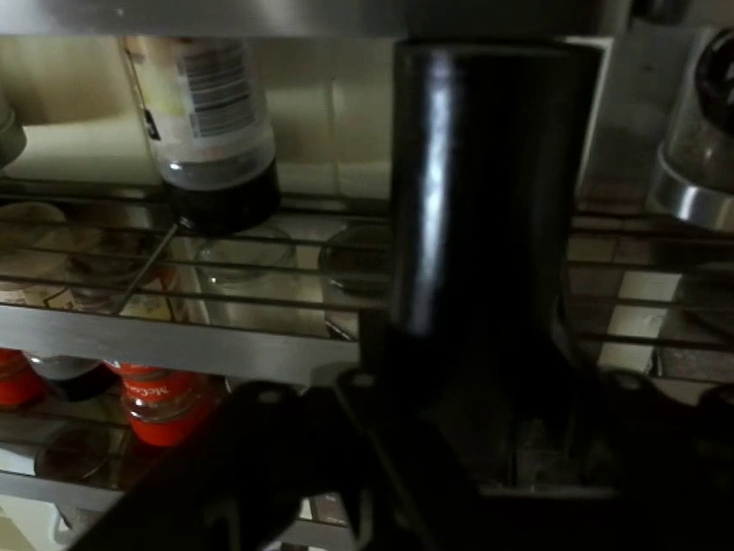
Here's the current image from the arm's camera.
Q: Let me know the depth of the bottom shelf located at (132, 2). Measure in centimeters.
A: 14.0 cm
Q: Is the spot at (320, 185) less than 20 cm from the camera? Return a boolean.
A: false
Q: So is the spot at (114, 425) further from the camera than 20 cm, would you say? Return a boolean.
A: true
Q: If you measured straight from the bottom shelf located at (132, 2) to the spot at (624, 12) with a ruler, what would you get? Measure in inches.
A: 4.1 in
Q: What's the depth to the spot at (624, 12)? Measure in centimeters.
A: 12.6 cm
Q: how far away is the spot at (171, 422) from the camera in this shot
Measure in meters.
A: 0.308 m
